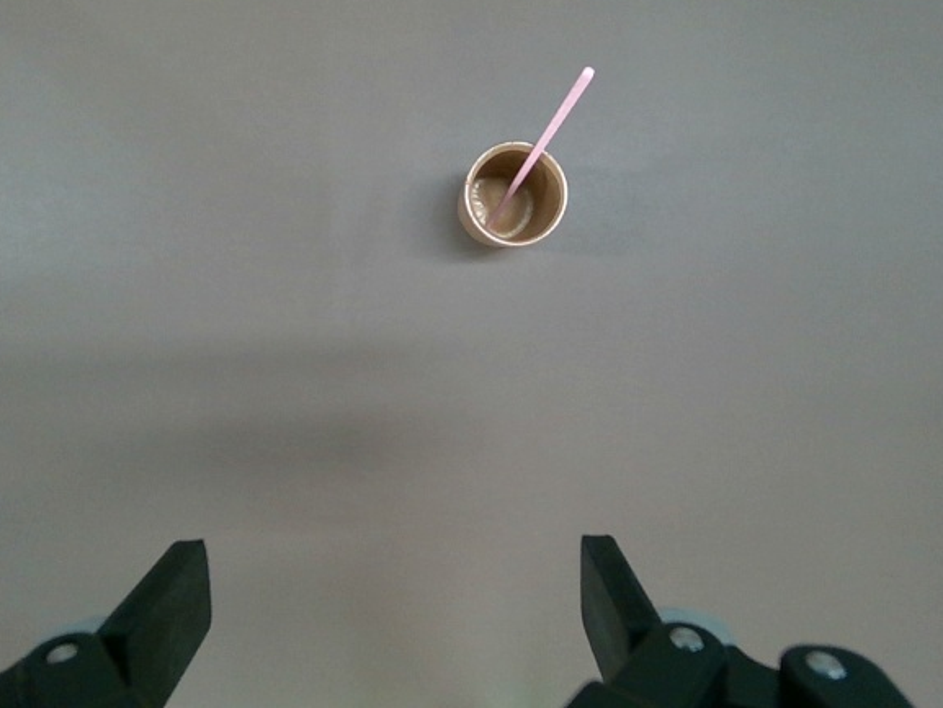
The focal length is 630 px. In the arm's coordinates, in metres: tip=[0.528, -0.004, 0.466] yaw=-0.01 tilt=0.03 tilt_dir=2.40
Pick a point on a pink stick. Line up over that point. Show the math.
Pink stick: at (551, 126)
Spot straight below the gripper: (434, 333)
Offset right in the image ≈ 0.092 m
Offset up in the image ≈ 0.172 m
Image right, in the arm's axes = (cos(yaw), sin(yaw)) = (cos(-0.01), sin(-0.01)) = (1.000, -0.010)
Image up, in the arm's axes = (-sin(yaw), cos(yaw)) = (0.010, 1.000)
Move = offset right × image right + offset up × image up = 0.092 × (1.000, -0.010) + 0.172 × (0.010, 1.000) = (0.094, 0.171) m
New position = tip + move = (0.528, -0.004) + (0.094, 0.171) = (0.622, 0.167) m
Distance to move = √(0.094² + 0.171²) = 0.195 m
Lined up before the move (within 0.02 m)? 0.195 ≥ 0.02, so no
